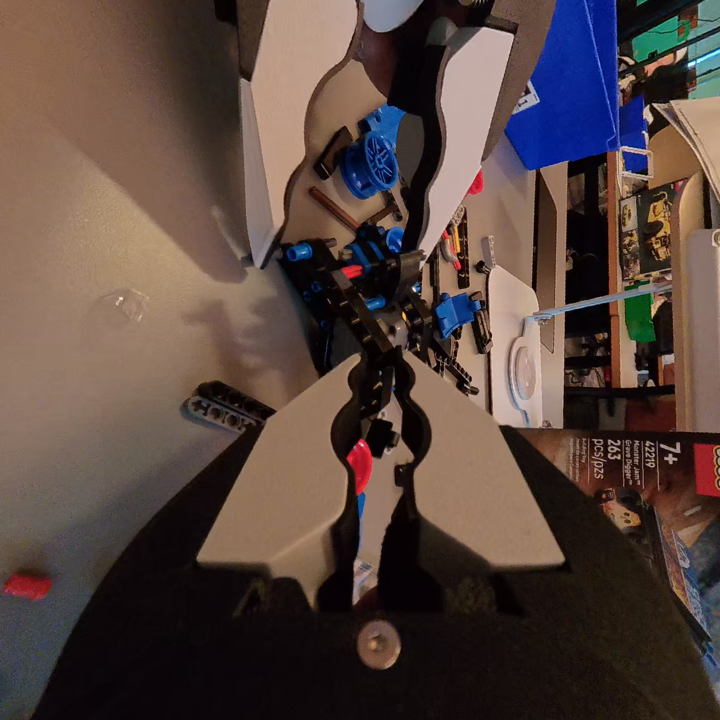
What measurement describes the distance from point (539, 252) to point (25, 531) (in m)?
0.579

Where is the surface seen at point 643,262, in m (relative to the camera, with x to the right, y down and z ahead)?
(1.303, -0.441, 1.644)

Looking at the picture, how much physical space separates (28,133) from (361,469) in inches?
6.94

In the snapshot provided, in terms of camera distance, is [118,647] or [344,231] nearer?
[118,647]

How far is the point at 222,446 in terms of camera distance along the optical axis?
157 mm

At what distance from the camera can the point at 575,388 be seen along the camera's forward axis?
1.355 meters

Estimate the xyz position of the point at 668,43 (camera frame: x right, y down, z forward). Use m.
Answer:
(1.742, -1.761, 2.109)

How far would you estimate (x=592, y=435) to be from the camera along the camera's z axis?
238 millimetres

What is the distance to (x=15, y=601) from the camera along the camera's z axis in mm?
107

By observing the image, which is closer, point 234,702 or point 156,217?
point 234,702

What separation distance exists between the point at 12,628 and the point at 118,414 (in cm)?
6.5

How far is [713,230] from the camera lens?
0.279 m

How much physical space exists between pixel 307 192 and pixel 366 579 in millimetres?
219

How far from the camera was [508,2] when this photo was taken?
0.425 feet

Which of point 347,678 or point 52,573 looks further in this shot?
point 52,573

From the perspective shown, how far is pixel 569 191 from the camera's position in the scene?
2729 mm

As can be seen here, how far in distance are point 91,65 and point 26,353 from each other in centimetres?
10.0

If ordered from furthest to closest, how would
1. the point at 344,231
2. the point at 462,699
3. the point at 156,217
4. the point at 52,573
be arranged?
the point at 344,231
the point at 156,217
the point at 52,573
the point at 462,699

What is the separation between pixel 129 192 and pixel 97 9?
6.0 centimetres

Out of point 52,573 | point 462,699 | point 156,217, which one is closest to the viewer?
point 462,699

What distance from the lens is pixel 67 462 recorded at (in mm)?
120

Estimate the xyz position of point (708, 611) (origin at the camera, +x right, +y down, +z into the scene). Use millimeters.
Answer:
(189, 136, 176)

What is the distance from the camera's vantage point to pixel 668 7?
2.535 ft
